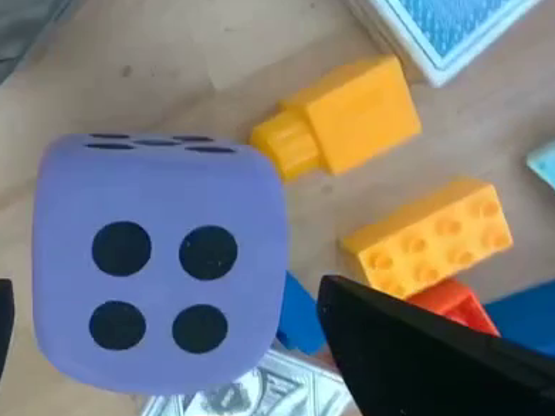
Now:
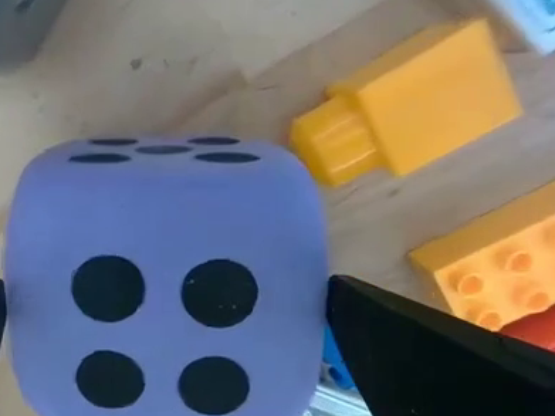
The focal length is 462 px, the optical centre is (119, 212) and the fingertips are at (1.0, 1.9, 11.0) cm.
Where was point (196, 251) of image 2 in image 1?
[192, 218]
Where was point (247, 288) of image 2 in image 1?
[230, 249]
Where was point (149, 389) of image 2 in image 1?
[149, 333]
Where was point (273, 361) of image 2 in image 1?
[246, 309]
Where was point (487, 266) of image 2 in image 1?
[396, 248]
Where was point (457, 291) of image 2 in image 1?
[374, 268]
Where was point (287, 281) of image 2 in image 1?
[260, 246]
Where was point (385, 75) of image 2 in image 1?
[326, 95]
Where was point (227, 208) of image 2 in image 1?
[216, 186]
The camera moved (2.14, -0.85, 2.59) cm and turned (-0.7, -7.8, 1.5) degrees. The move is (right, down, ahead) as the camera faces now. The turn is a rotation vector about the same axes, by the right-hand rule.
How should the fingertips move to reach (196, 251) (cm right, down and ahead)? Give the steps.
Match in image 1: (192, 218)
Lens distortion: small
Without the rotation = (192, 218) rotated by (0.7, 7.8, -1.5) degrees = (258, 210)
Shift in x = 258 - 196 = 62 px
Pixels from centre = 258 - 119 = 139 px
Depth = (focal length * move right - pixels from centre * move ahead) / shift = (462 * 2.14 - 139 * 2.59) / 62 = (988.68 - 360.01) / 62 = 628.67 / 62 = 10.1 cm
Right of the camera = (x - centre x) * depth / focal length = (196 - 119) * 10.1 / 462 = 1.7 cm
Down from the camera = (y - centre y) * depth / focal length = (251 - 212) * 10.1 / 462 = 0.9 cm
From the fingertips = (right, down, depth) - fingertips = (1.7, 0.9, 10.1) - (1.0, 1.9, 11.0) = (0.7, -1.0, -0.9) cm
Between the fingers? maybe
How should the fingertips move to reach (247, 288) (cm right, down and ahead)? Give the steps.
Match in image 1: (230, 249)
Lens distortion: small
Without the rotation = (230, 249) rotated by (0.7, 7.8, -1.5) degrees = (300, 241)
Shift in x = 300 - 247 = 53 px
Pixels from centre = 300 - 119 = 181 px
Depth = (focal length * move right - pixels from centre * move ahead) / shift = (462 * 2.14 - 181 * 2.59) / 53 = (988.68 - 468.79) / 53 = 519.89 / 53 = 9.8 cm
Right of the camera = (x - centre x) * depth / focal length = (247 - 119) * 9.8 / 462 = 2.7 cm
Down from the camera = (y - centre y) * depth / focal length = (288 - 212) * 9.8 / 462 = 1.6 cm
From the fingertips = (right, down, depth) - fingertips = (2.7, 1.6, 9.8) - (1.0, 1.9, 11.0) = (1.7, -0.3, -1.2) cm
Between the fingers? yes
